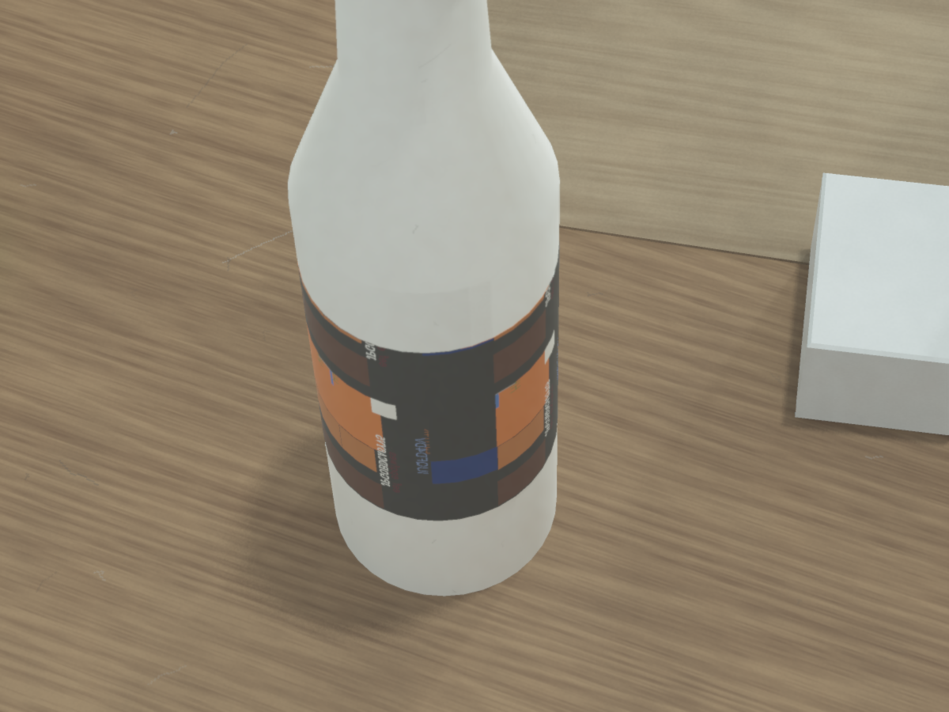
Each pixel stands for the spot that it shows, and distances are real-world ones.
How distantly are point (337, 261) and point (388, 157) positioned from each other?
0.105 feet

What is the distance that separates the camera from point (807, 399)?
618 millimetres

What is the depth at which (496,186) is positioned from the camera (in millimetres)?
477

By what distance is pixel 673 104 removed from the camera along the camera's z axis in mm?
690

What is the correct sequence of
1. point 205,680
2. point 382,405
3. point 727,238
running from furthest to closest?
point 727,238 > point 205,680 > point 382,405

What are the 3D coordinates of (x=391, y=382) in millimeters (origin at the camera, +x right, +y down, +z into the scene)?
(-19, 6, 517)

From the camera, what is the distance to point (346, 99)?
1.529 ft

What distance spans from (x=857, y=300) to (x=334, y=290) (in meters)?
0.170

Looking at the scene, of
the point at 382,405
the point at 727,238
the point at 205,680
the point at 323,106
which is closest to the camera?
the point at 323,106

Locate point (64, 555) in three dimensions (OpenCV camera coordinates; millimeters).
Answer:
(-110, 53, 610)

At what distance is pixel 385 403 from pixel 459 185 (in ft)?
0.239

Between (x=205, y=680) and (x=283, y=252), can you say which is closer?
(x=205, y=680)

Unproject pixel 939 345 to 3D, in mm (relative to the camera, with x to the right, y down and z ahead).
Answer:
(122, -3, 596)

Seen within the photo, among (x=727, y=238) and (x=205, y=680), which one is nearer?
(x=205, y=680)

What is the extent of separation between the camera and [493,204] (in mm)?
478

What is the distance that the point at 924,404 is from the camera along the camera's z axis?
2.005 feet

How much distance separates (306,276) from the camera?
50.9 cm

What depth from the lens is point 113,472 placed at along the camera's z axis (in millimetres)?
624

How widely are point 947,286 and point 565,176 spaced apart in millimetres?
126

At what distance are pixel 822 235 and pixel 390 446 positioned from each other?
0.483 feet

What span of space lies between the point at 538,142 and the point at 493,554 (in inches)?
5.41

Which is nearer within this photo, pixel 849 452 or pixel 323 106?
pixel 323 106

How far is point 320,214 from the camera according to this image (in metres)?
0.486
